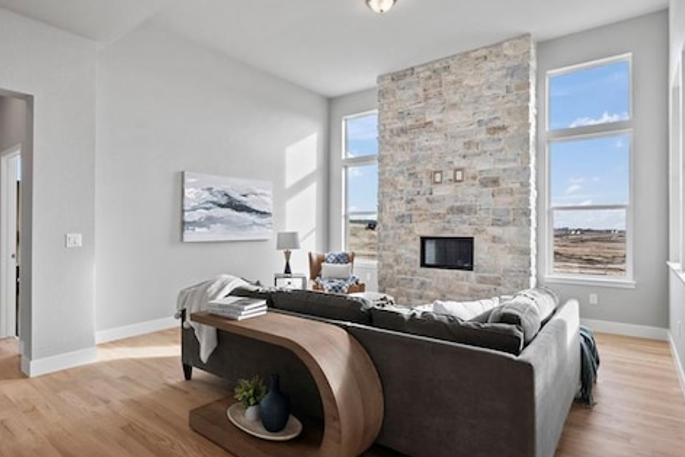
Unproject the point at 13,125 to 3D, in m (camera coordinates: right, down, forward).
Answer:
(-3.30, -1.03, 4.04)

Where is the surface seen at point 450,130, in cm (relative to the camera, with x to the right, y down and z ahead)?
(139, -128, 546)

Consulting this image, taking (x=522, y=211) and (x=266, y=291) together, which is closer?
(x=266, y=291)

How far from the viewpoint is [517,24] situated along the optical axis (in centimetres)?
456

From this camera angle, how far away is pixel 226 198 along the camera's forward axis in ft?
17.3

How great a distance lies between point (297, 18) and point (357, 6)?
2.16ft

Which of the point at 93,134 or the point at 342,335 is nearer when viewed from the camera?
the point at 342,335

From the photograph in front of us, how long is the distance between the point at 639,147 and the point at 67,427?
560 cm

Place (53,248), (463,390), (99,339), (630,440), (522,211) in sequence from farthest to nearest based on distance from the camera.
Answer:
(522,211) → (99,339) → (53,248) → (630,440) → (463,390)

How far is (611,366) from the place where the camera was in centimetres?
358

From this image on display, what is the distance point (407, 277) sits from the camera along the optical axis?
19.1 feet

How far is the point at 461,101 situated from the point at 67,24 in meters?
4.28

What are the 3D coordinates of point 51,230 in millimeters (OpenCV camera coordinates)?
(-2417, 17, 3364)

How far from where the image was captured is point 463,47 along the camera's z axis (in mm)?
5139

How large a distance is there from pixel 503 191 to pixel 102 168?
14.7 feet

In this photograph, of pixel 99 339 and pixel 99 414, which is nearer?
pixel 99 414

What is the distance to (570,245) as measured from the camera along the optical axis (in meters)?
4.98

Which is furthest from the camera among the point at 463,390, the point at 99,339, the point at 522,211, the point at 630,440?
the point at 522,211

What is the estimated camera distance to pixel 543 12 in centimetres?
432

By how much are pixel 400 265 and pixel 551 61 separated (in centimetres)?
314

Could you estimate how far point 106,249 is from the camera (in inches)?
165

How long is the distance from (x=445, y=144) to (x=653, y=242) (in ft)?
8.19

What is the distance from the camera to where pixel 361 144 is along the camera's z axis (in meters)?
6.88
